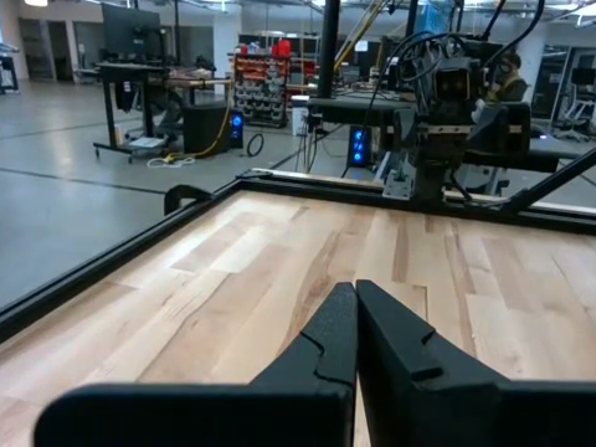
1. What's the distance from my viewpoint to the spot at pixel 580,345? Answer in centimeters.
38.1 cm or so.
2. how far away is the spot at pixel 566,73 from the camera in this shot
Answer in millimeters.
Close to 4253 mm.
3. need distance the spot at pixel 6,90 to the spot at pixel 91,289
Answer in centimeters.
Roughly 684.5 cm in a straight line.
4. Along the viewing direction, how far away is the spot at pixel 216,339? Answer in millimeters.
That's 375 mm.
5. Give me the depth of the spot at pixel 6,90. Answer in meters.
5.766 m.
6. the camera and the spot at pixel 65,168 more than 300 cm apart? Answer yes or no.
Yes
